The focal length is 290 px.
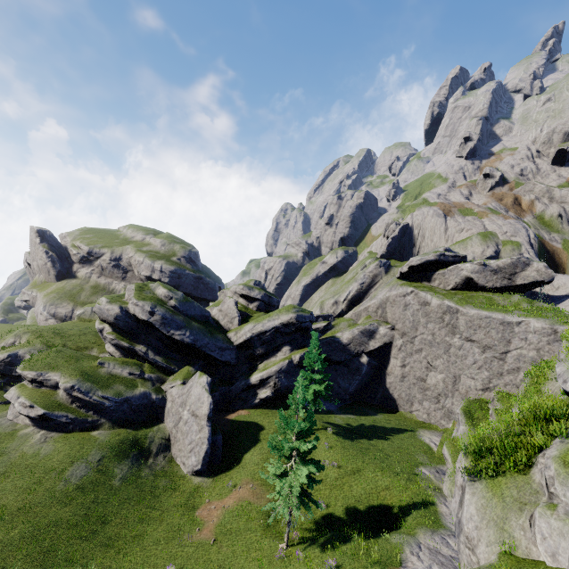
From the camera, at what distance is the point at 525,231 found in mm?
54917

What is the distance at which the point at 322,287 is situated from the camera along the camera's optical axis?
7399 cm

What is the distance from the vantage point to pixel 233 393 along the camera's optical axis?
124 ft

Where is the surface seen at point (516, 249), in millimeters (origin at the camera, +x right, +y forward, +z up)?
(41629, 51072, 6247)

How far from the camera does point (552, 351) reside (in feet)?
89.5

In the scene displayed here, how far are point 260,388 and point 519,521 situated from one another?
93.4 ft

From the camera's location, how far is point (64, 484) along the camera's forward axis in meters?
22.3

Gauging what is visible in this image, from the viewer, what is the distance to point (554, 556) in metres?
9.76

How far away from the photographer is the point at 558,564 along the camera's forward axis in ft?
31.4

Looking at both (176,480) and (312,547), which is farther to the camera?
(176,480)

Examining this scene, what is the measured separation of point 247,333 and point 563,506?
3148 cm

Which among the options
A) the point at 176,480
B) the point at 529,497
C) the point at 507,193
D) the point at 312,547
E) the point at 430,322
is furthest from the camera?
the point at 507,193

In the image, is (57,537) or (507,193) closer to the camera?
(57,537)

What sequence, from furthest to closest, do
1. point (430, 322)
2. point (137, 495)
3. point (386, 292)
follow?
1. point (386, 292)
2. point (430, 322)
3. point (137, 495)

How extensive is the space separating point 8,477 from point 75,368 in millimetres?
10665

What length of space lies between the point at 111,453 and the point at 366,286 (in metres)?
47.0

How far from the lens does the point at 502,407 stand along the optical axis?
26.9 meters

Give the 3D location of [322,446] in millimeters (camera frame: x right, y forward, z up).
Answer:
(3853, 28837, -16403)

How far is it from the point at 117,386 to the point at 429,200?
76.4 meters

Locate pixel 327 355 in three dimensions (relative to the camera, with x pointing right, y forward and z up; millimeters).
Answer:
(6490, 42608, -10640)

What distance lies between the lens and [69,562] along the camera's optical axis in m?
18.0

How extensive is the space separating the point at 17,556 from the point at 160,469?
10.8m

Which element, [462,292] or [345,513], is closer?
[345,513]
